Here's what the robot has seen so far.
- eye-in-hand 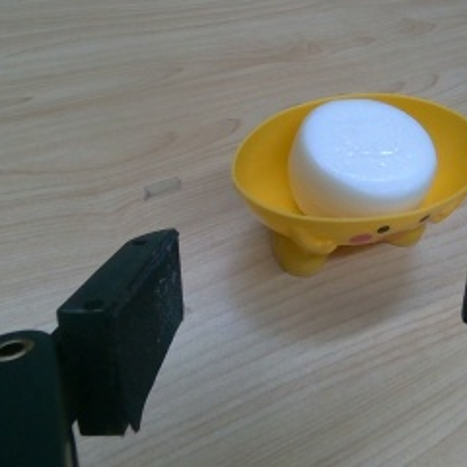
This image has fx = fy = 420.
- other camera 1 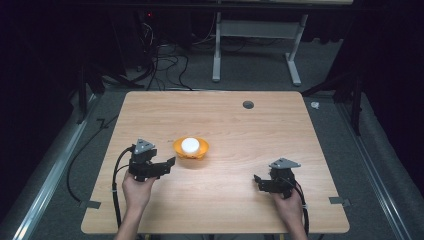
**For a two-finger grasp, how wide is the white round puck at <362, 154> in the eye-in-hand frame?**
6.5 centimeters

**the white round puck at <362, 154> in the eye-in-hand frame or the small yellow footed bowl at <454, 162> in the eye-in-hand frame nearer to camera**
The white round puck

